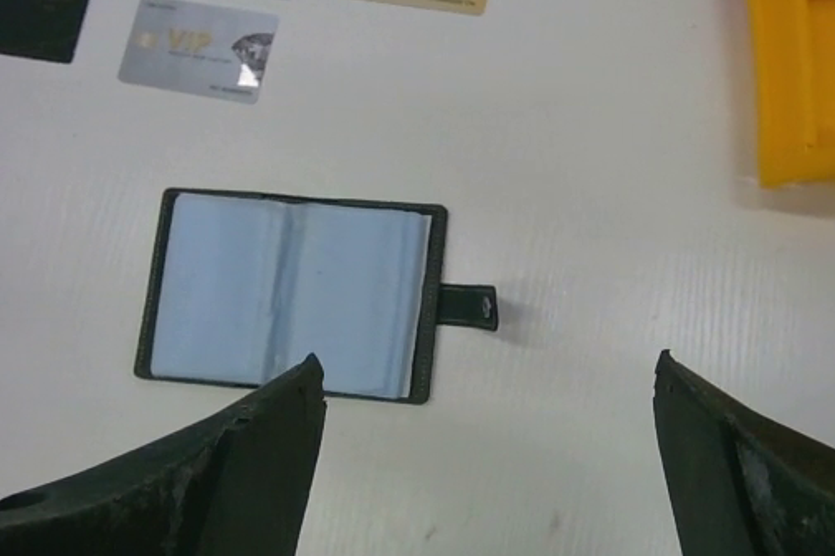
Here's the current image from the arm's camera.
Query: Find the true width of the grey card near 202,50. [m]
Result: Approx. 0.052 m
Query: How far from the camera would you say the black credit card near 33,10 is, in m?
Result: Approx. 0.378 m
